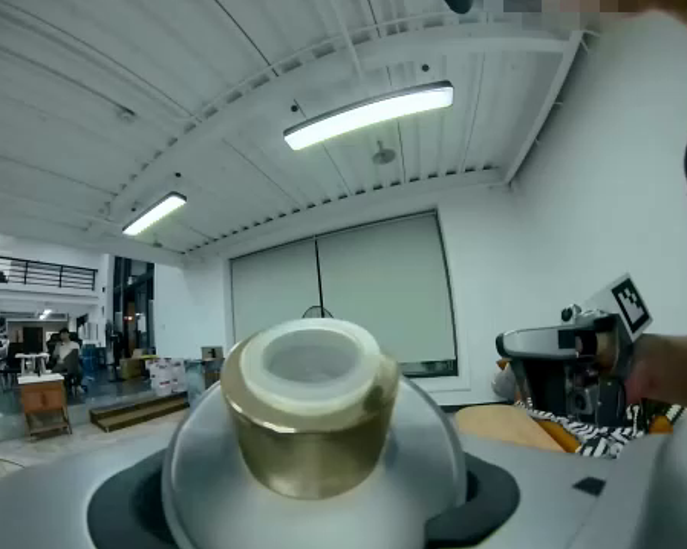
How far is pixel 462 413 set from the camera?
4.897 ft

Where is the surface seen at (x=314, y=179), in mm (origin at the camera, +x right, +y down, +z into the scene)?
(-332, -1165, 2760)

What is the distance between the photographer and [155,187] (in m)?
2.129

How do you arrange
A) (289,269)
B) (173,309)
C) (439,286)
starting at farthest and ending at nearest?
(173,309)
(289,269)
(439,286)

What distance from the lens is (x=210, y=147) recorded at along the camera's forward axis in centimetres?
187.8

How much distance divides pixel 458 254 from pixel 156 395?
5131 millimetres

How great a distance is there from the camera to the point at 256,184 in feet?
8.607

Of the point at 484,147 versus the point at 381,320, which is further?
the point at 381,320

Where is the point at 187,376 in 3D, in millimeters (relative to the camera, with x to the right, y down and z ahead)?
(-2543, 1646, 3027)

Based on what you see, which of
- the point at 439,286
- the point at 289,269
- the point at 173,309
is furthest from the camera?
the point at 173,309

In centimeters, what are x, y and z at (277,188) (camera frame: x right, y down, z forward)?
(-80.4, -110.2, 281.0)

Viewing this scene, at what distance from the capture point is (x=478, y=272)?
2.705 m

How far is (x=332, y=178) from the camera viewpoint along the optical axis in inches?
109.27

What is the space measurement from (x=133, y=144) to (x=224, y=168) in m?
0.937

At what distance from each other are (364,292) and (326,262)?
29.75 inches

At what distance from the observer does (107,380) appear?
3353 millimetres

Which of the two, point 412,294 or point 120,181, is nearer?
point 120,181

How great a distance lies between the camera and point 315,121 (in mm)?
1486

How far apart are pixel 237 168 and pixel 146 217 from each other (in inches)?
47.29

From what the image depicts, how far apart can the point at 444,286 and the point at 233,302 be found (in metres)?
3.493

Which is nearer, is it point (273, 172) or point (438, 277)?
point (273, 172)

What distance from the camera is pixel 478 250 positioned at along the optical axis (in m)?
2.756

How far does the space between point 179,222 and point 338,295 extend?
2690mm
